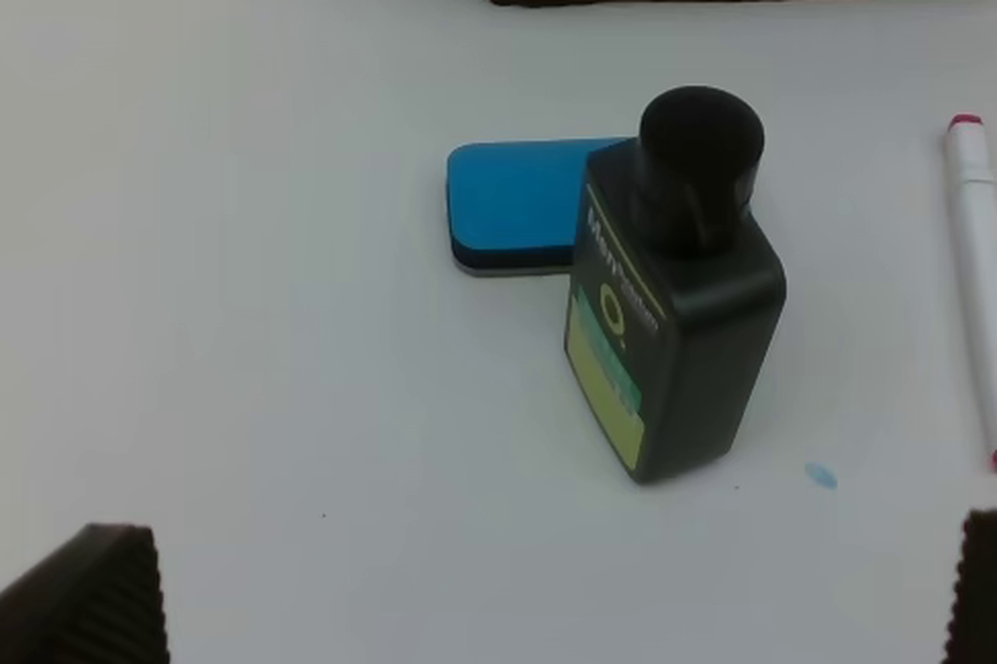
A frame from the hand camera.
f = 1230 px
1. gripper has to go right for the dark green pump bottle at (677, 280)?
yes
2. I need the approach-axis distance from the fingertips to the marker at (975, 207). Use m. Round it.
I'd say 0.33 meters.
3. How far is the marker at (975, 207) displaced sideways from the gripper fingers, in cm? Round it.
17 centimeters right or so.
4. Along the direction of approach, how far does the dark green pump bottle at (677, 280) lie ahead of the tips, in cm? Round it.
About 19 centimeters along the axis.
